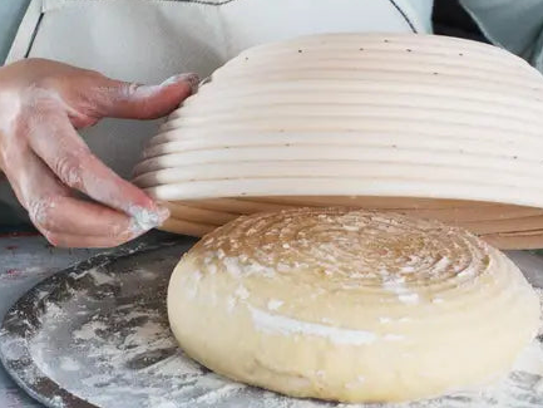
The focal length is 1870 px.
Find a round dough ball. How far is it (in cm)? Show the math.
Location: (351, 306)
Opposite edges: (168, 296), (537, 316)
Size in pixels = √((537 - 168)² + (316 - 296)²) = 370 px
Actual size ≈ 17.1 cm
Distance = focal length · actual size / size in pixels = 1870 · 17.1 / 370 = 86.4 cm
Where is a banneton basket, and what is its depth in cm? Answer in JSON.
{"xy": [383, 139], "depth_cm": 81.5}
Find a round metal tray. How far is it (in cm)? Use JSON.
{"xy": [133, 381], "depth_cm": 86.8}
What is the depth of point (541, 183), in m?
0.83
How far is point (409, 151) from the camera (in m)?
0.81
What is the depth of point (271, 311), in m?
0.86
